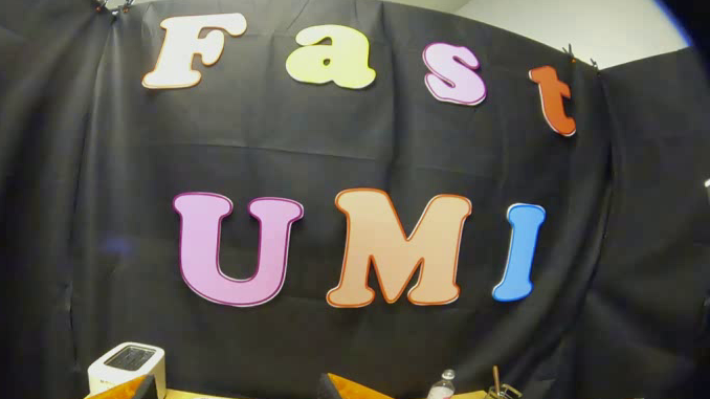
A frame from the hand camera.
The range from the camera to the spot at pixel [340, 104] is 30 inches.
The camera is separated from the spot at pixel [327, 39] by 31 inches.
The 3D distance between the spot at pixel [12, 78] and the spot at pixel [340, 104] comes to 31 inches.
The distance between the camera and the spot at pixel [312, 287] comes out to 28 inches.
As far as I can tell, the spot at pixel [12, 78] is 16 inches from the camera.
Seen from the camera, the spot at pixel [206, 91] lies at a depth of 29 inches.
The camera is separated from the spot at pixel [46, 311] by 20 inches.
